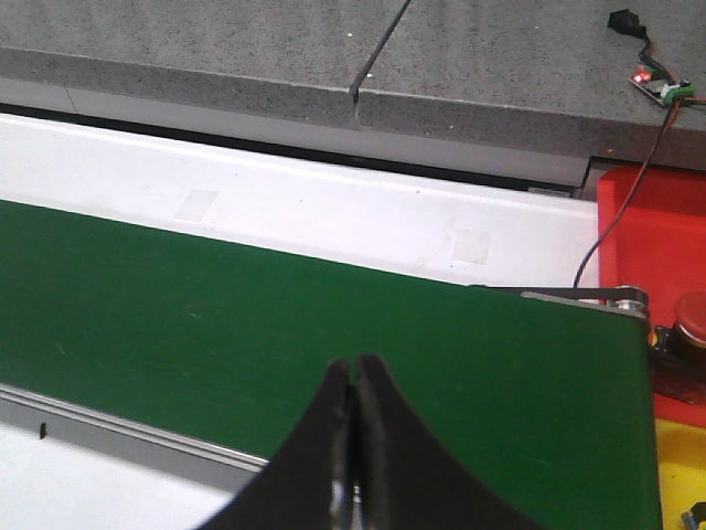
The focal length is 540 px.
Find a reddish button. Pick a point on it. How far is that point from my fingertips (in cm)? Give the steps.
Where the fingertips would meet: at (363, 401), depth ~ 11.7 cm
Reddish button: at (690, 308), depth ~ 33.8 cm
Forward = object depth - fingertip depth = 33.8 - 11.7 = 22.1 cm
Right of the fingertips ~ 20.7 cm
Down from the fingertips ~ 0.3 cm
Total distance = sqrt(forward**2 + right**2 + down**2) = sqrt(22.1**2 + 20.7**2 + 0.3**2) = 30.3 cm
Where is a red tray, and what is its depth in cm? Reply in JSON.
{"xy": [653, 251], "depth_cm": 47.1}
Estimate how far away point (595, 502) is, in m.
0.270
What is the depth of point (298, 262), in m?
0.392
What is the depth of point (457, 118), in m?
0.495
